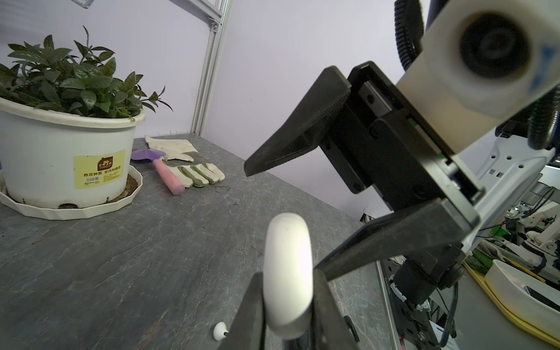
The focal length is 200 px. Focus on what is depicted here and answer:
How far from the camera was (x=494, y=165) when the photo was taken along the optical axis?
0.304 m

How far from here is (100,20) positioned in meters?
0.418

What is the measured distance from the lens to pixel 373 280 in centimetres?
41.4

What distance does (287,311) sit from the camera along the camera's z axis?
0.222 feet

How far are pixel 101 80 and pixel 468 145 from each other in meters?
0.358

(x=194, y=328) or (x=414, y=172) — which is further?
(x=194, y=328)

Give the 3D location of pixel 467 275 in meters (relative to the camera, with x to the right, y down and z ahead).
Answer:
(0.557, 0.291, 0.591)

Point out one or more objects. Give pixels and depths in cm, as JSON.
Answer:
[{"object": "white case", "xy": [288, 267], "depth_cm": 7.2}]

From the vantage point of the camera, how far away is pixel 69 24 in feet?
1.253

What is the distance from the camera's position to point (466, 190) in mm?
96

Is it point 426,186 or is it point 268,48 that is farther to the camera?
point 268,48

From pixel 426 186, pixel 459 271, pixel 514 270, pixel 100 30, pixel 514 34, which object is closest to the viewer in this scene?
pixel 514 34

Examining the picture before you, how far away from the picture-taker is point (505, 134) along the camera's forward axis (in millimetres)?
307

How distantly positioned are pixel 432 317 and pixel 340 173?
42.0 centimetres

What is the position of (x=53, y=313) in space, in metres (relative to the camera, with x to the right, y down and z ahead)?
(-0.223, 0.128, 0.191)

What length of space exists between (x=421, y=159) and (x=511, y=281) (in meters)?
0.704

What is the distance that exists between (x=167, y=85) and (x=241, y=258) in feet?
1.877

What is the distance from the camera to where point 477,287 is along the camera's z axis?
1.822 feet
